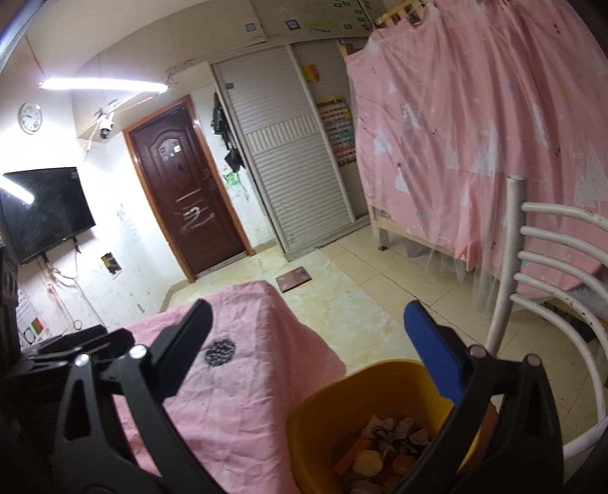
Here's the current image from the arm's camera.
[INFO] depth margin the brown door located at (186, 201) over the floor mat located at (295, 282) (feet): 1.9
[INFO] further back: the yellow bin located at (331, 402) or the spot at pixel (280, 196): spot at pixel (280, 196)
[INFO] the spot at pixel (349, 431) depth (from camera) (feet): 1.0
[INFO] the spot at pixel (236, 229) distance from viewpoint (feet): 8.9
[INFO] extra depth of the spot at pixel (168, 186) over the spot at pixel (112, 192) (feet): 1.6
[INFO] the spot at pixel (156, 208) depth estimate (feet): 7.5
